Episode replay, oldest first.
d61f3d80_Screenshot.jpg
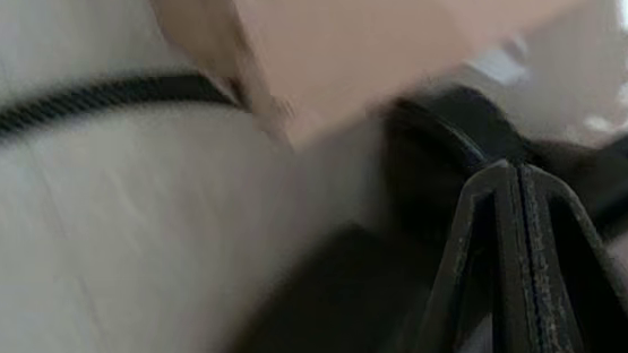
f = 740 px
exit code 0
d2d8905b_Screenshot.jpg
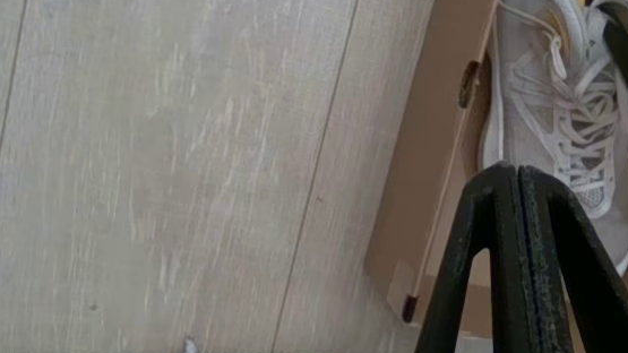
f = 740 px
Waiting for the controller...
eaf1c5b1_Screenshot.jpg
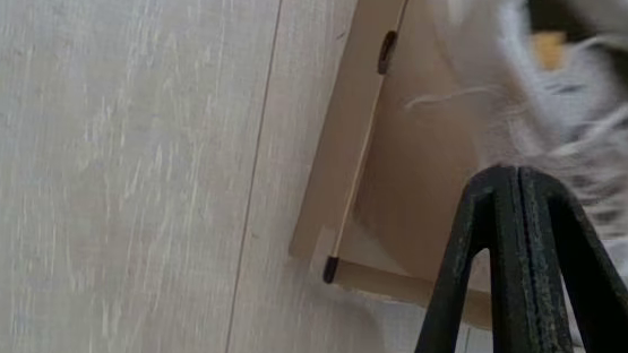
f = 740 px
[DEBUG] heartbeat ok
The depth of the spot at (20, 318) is 0.560m.
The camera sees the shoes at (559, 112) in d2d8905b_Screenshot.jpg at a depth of 0.497m.
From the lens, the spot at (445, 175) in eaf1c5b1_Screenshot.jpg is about 0.611m away.
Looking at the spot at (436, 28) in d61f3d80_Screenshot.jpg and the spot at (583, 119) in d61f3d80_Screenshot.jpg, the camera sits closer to the spot at (436, 28) in d61f3d80_Screenshot.jpg.
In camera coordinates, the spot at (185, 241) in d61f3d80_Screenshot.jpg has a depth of 0.578m.
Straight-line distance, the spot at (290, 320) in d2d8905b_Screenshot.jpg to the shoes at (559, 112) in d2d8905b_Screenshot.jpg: 0.256m.
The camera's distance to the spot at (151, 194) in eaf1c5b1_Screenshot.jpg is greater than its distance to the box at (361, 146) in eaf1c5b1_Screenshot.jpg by 0.092m.
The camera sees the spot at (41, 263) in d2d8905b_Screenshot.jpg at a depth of 0.542m.
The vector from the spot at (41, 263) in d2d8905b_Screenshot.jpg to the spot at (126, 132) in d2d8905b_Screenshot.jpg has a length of 0.106m.
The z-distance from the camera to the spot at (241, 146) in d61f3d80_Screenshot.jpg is 0.569m.
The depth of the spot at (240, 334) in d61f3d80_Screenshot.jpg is 0.612m.
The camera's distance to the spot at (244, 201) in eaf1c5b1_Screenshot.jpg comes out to 0.588m.
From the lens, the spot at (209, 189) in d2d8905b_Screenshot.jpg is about 0.551m away.
